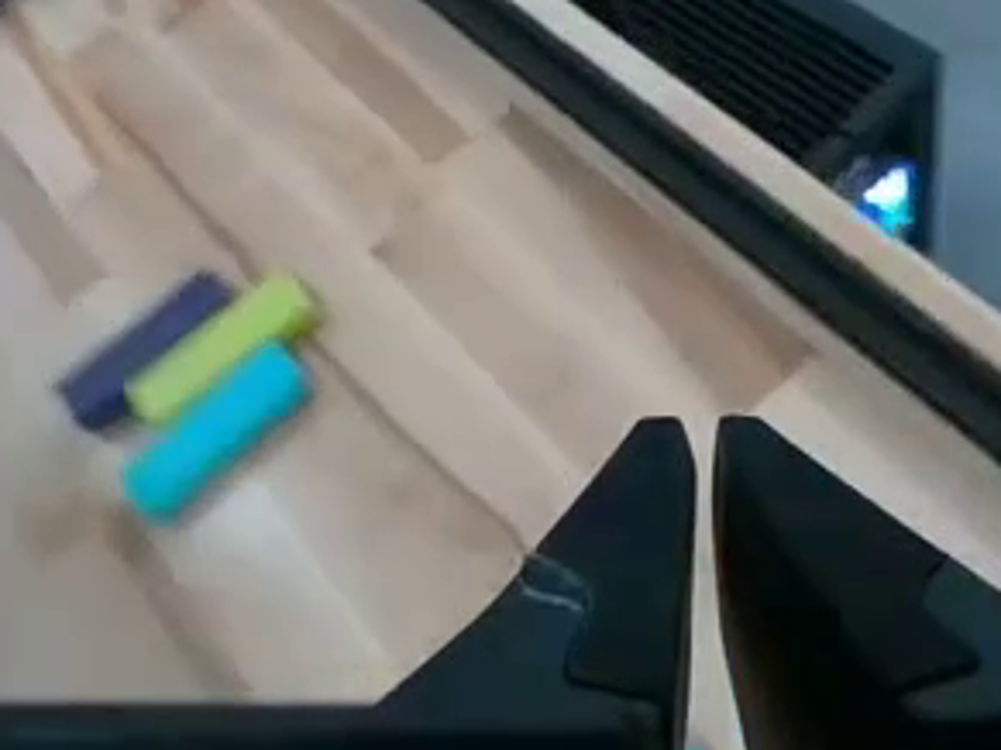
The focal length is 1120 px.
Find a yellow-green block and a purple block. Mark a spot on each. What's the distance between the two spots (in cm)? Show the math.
Yellow-green block: pixel (270, 314), depth ≈ 43.4 cm
Purple block: pixel (94, 390), depth ≈ 43.4 cm
Difference in the image plane ≈ 7.5 cm
Depth difference = 43.4 - 43.4 = 0.0 cm
Straight-line distance = sqrt(difference in the image plane^2 + depth difference^2) = sqrt(7.5^2 + 0.0^2) = 7.5 cm
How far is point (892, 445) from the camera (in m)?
0.37
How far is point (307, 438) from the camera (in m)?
0.42
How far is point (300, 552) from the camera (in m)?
0.40
